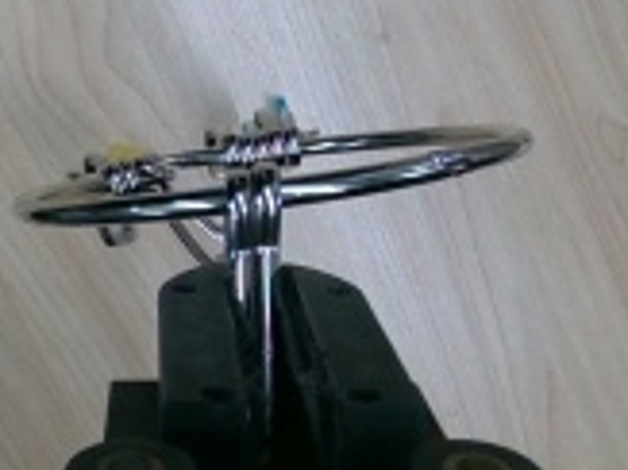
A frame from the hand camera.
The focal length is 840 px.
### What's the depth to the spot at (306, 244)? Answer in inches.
approximately 13 in

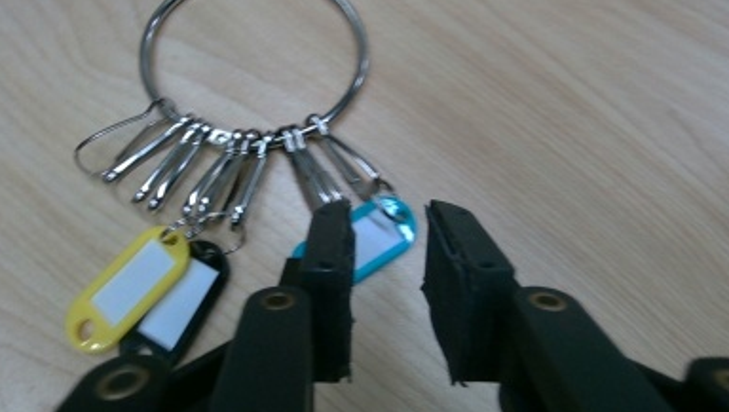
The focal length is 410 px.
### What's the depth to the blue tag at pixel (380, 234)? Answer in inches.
approximately 6 in

